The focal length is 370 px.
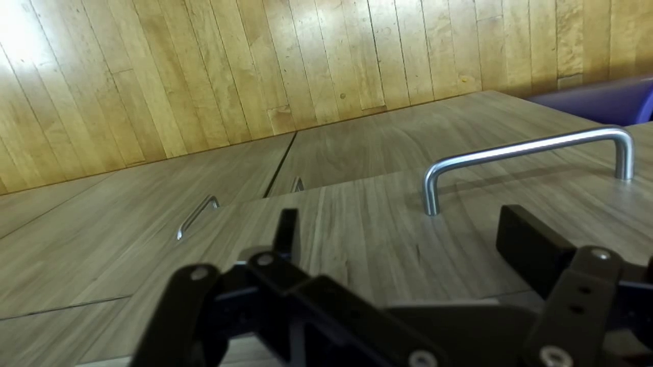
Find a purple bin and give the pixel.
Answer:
[602,102]

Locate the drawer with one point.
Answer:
(367, 230)

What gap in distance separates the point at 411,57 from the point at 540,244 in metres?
0.802

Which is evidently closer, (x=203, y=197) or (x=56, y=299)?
(x=56, y=299)

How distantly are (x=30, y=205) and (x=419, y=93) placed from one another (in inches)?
33.43

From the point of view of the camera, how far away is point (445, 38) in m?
0.846

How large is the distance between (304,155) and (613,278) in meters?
0.553

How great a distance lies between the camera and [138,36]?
34.17 inches

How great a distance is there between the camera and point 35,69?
2.974 feet

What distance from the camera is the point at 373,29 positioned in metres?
0.845

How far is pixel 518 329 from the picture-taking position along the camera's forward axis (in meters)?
0.089

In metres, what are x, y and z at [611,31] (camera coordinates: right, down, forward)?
(0.628, -0.339, 0.831)

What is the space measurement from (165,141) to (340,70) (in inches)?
18.50

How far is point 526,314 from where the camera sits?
94mm

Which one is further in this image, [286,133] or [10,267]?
[286,133]

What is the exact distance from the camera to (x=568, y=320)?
0.271 ft

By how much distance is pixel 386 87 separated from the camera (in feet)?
2.889

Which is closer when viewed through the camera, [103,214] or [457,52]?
[103,214]

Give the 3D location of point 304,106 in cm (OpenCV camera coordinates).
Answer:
(-5.9, -18.5, 89.9)

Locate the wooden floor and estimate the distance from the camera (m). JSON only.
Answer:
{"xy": [219, 76], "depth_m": 0.887}
